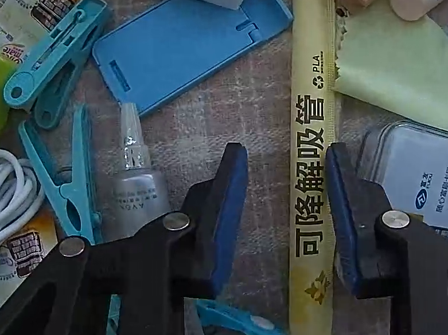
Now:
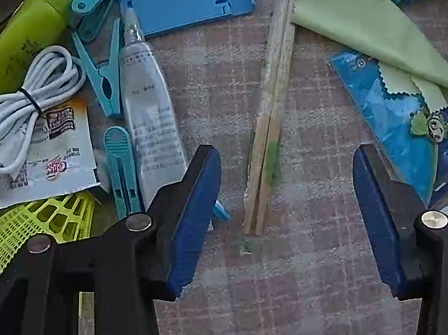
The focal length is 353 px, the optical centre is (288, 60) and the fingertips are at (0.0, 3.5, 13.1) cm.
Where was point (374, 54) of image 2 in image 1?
[437, 124]
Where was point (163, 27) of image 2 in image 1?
[146, 106]
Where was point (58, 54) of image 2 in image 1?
[4, 161]
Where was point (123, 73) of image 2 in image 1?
[95, 184]
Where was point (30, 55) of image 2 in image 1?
out of view
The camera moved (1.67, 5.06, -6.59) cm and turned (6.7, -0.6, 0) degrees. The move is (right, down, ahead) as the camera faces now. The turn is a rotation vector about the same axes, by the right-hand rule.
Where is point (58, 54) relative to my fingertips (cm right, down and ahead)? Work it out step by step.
Match in image 1: (4, 161)
Lens distortion: too large to triangulate
Depth by eye ≈ 15.7 cm
Right of the camera ≈ -12.1 cm
Down from the camera ≈ -0.3 cm
Offset = (right, down, depth) - fingertips = (-12.1, -0.3, 15.7) - (0.0, 3.5, 13.1) = (-12.1, -3.8, 2.6) cm
Is that point where the fingertips would close? no
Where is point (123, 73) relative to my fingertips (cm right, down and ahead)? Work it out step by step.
Match in image 1: (95, 184)
Lens distortion: too large to triangulate
Depth by eye ≈ 16.1 cm
Right of the camera ≈ -8.2 cm
Down from the camera ≈ 0.7 cm
Offset = (right, down, depth) - fingertips = (-8.2, 0.7, 16.1) - (0.0, 3.5, 13.1) = (-8.2, -2.8, 3.0) cm
Is that point where the fingertips would close? no
